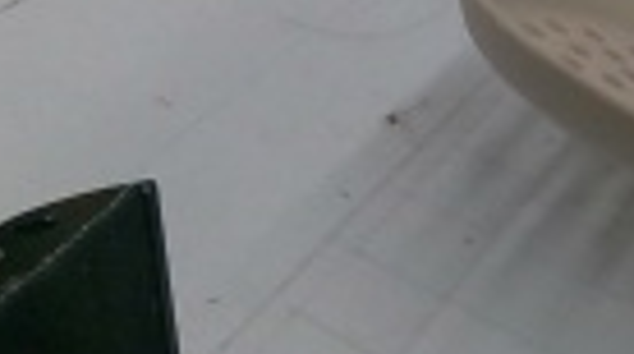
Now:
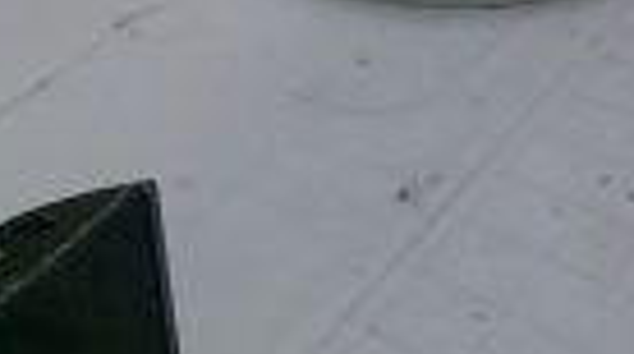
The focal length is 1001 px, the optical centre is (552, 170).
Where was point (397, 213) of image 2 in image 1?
[385, 137]
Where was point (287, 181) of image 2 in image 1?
[270, 102]
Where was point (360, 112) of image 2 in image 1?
[348, 37]
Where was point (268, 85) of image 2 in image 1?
[253, 7]
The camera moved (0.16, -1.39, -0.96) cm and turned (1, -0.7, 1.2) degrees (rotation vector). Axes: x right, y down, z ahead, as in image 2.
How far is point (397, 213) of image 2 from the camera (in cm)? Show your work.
Match in image 1: (385, 137)
Lens distortion: small
Without the rotation = (385, 137) rotated by (-1, 0.7, -1.2) degrees = (397, 158)
Parallax in y = 158 - 213 = -55 px
Pixels from centre = 158 - 170 = -12 px
Depth = (focal length × move down - pixels from centre × move ahead) / parallax = (1001 × (-1.39) - (-12) × (-0.96)) / (-55) = (-1391.39 - 11.52) / (-55) = -1402.91 / (-55) = 25.5 cm
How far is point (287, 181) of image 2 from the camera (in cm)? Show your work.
Match in image 1: (270, 102)
Lens distortion: small
Without the rotation = (270, 102) rotated by (-1, 0.7, -1.2) degrees = (282, 125)
Parallax in y = 125 - 181 = -56 px
Pixels from centre = 125 - 170 = -45 px
Depth = (focal length × move down - pixels from centre × move ahead) / parallax = (1001 × (-1.39) - (-45) × (-0.96)) / (-56) = (-1391.39 - 43.2) / (-56) = -1434.59 / (-56) = 25.6 cm
